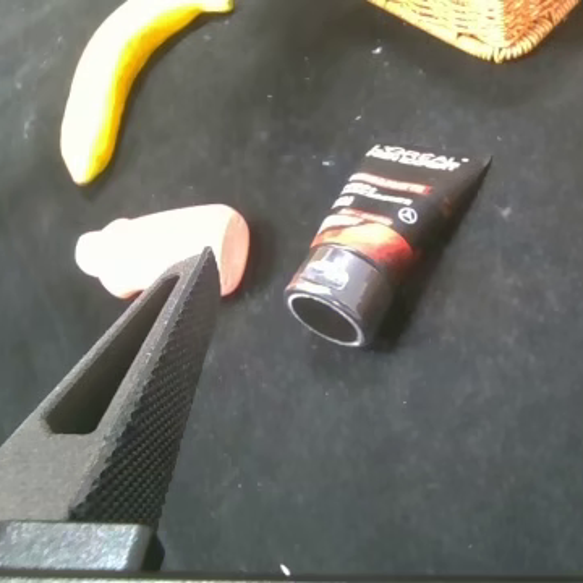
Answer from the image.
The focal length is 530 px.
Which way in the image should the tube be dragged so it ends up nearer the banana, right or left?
left
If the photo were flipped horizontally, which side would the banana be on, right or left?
right
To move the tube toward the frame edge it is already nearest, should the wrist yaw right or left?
left
